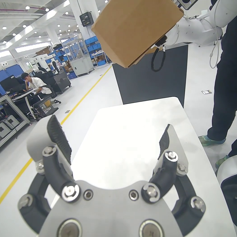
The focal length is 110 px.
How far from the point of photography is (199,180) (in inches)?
13.42

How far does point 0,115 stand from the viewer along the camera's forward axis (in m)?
2.670

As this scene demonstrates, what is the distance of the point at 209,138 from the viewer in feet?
3.540

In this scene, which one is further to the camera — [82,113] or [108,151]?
[82,113]

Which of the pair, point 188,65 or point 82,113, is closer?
point 82,113

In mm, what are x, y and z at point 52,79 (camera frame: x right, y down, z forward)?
(-2403, -1422, 3754)

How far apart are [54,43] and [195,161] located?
27.389 ft

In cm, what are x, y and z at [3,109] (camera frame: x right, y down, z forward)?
(-347.5, -26.6, 286.7)

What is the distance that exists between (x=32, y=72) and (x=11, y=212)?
404.0cm

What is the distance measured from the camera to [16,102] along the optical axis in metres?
2.483

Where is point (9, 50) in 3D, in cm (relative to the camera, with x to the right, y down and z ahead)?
(-607.4, -381.8, 519.9)

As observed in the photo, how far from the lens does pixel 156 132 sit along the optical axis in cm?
55.2

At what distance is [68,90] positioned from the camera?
432.2 cm

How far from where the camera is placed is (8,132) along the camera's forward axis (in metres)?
2.200

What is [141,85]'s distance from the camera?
125.4cm

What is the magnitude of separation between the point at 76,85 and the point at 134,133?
4.581m

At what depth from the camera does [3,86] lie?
220.0cm

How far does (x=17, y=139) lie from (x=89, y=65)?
4.840m

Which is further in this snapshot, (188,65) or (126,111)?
(188,65)

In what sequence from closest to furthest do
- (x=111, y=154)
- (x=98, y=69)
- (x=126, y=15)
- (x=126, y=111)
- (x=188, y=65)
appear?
(x=126, y=15) → (x=111, y=154) → (x=126, y=111) → (x=188, y=65) → (x=98, y=69)

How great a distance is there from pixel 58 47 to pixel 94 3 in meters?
2.990

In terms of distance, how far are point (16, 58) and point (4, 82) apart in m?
5.101

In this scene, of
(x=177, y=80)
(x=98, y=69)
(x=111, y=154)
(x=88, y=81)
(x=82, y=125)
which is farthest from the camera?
(x=98, y=69)
